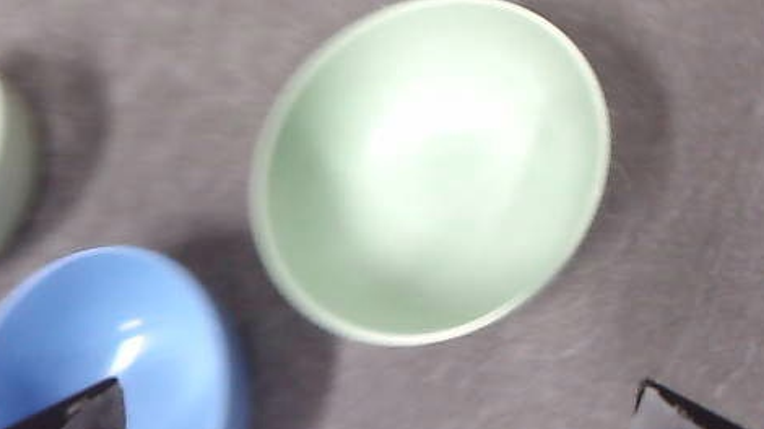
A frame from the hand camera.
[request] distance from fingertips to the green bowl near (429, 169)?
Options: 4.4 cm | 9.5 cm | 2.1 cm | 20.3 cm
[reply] 20.3 cm
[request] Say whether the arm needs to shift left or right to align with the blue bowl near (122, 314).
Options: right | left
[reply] left
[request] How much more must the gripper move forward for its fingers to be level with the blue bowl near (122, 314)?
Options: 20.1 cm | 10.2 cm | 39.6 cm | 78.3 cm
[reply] 20.1 cm
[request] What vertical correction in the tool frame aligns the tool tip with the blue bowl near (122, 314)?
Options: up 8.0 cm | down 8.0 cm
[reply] down 8.0 cm
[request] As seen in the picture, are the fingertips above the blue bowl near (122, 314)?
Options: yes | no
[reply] no
